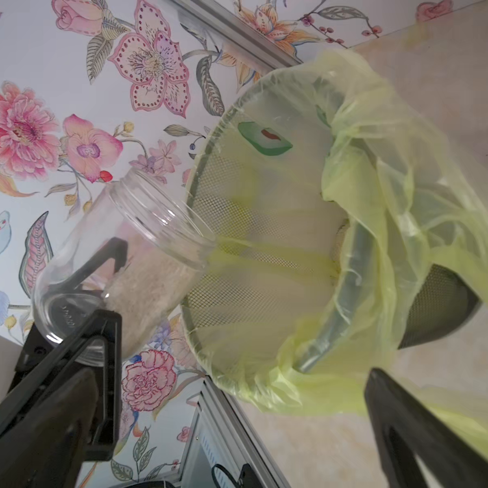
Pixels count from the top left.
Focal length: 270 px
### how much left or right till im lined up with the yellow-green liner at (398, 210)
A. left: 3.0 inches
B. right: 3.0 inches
B. right: 3.0 inches

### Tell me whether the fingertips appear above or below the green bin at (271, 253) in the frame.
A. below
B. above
A. below

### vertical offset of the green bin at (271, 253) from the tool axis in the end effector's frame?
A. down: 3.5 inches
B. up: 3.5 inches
A. down: 3.5 inches

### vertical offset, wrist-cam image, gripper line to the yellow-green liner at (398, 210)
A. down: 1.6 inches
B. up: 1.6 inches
B. up: 1.6 inches

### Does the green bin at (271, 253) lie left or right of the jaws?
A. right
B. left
A. right

